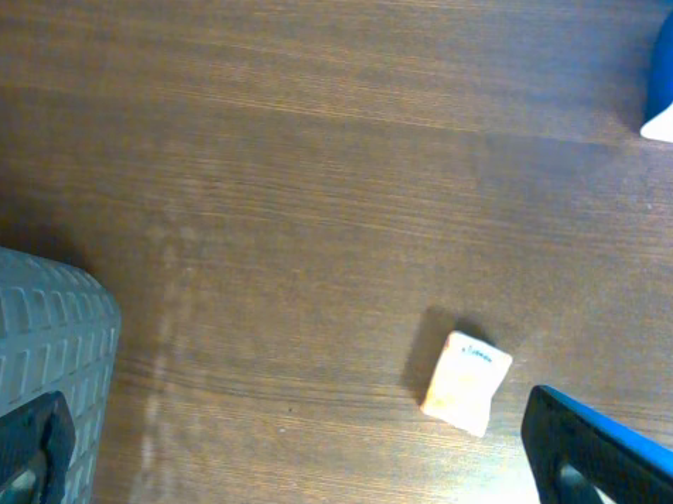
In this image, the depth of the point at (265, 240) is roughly 0.428m.
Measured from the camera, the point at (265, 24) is 0.444m away.
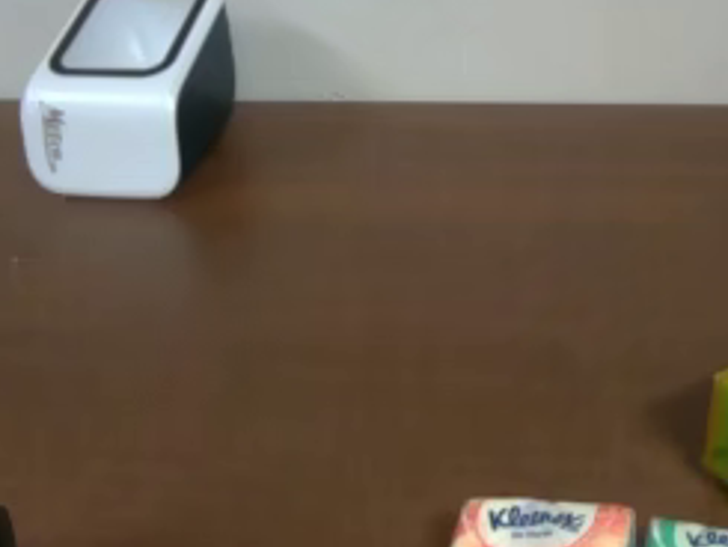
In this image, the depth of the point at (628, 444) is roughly 0.348m.
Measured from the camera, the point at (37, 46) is 0.675m away.
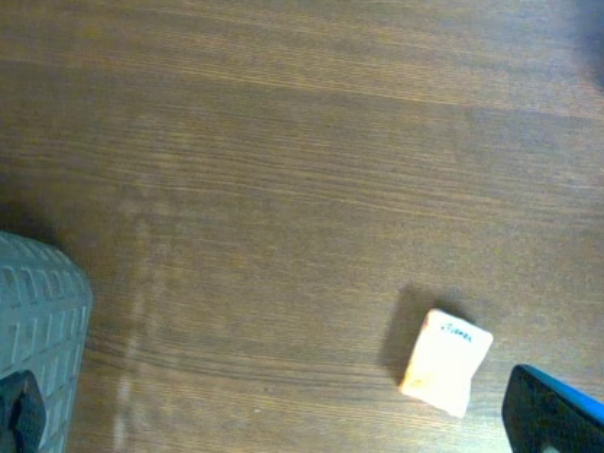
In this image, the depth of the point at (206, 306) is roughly 0.422m.
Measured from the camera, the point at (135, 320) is 0.420m away.
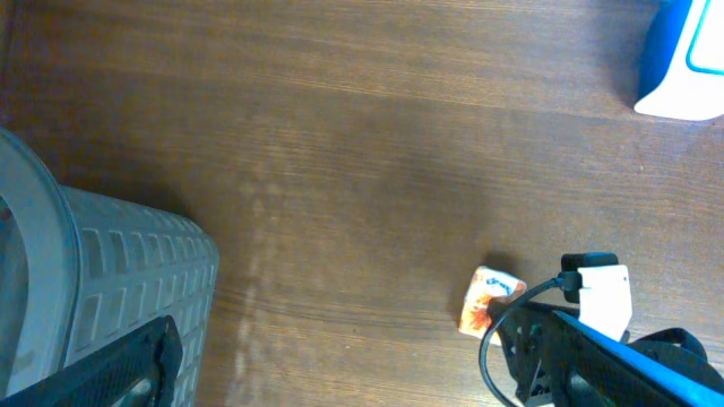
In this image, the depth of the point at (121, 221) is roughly 0.246m.
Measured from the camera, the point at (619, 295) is 0.295m away.
